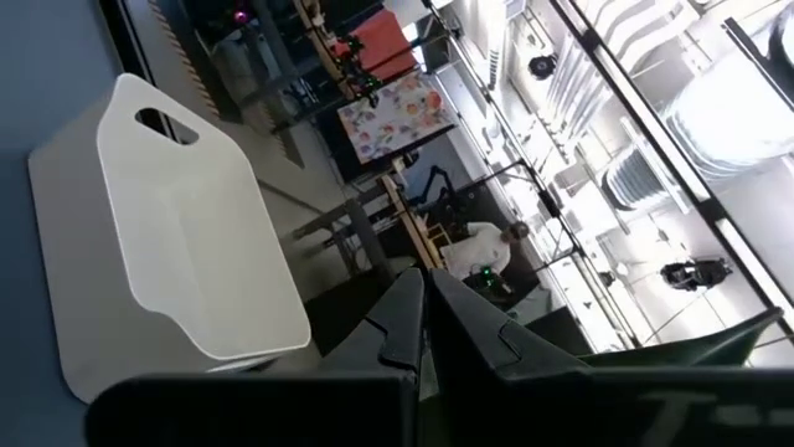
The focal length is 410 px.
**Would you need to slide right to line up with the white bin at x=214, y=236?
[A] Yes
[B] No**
B

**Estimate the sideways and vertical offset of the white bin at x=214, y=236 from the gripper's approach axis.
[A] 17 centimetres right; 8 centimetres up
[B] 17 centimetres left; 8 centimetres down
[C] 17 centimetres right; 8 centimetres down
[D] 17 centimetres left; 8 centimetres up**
B

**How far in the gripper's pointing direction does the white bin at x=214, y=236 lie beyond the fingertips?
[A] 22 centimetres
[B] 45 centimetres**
A

